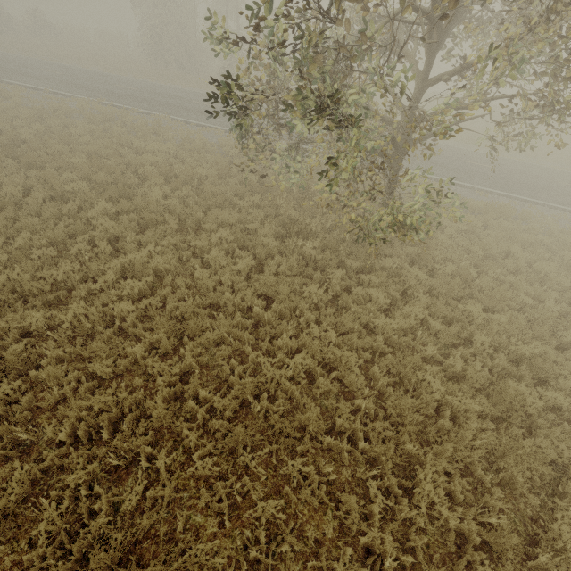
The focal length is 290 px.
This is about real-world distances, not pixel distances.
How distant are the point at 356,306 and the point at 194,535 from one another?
17.1ft

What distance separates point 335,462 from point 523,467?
3098mm

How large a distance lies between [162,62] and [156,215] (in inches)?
993

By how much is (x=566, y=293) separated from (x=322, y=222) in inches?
297

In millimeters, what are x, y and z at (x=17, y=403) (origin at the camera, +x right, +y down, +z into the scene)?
(-4523, 1994, 4816)

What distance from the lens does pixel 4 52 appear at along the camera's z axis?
23562 mm

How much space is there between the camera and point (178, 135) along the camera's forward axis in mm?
14812

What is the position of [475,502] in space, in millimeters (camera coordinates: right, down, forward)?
(3053, 3499, 4598)

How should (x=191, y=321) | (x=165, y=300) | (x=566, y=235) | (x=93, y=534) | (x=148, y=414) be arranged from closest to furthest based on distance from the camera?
(x=93, y=534) → (x=148, y=414) → (x=191, y=321) → (x=165, y=300) → (x=566, y=235)

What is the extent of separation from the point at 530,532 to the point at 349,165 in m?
6.17

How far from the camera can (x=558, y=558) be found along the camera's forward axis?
3713 mm

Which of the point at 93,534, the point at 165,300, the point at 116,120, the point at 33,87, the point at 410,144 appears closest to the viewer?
the point at 93,534

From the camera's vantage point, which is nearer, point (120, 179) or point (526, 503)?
point (526, 503)

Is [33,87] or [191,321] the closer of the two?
[191,321]

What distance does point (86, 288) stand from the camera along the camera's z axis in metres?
6.58

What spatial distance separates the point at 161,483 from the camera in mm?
4223

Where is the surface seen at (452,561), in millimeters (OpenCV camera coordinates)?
(2364, 3903, 4035)

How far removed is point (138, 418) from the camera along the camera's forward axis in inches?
192

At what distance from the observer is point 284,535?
388cm

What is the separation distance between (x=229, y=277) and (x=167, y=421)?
3.59 m

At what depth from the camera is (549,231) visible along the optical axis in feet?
38.2

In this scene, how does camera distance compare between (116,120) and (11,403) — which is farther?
(116,120)

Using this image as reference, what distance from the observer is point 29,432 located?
167 inches
